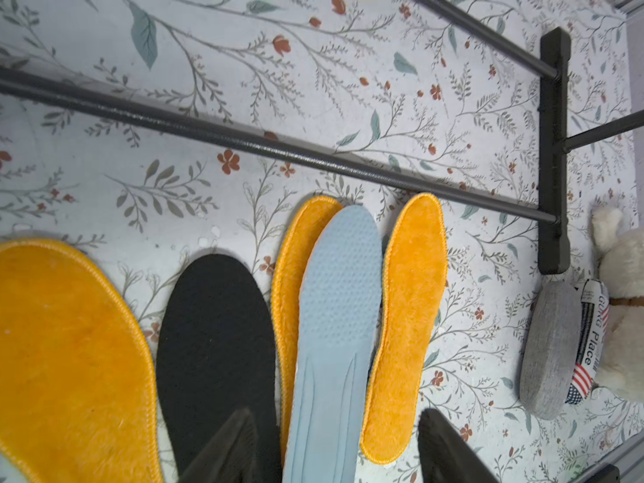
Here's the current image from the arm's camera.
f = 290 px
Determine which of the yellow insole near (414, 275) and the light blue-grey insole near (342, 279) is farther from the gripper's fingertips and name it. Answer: yellow insole
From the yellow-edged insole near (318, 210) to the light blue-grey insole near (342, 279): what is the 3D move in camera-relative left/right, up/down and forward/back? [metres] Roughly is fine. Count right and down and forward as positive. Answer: (0.02, 0.05, 0.00)
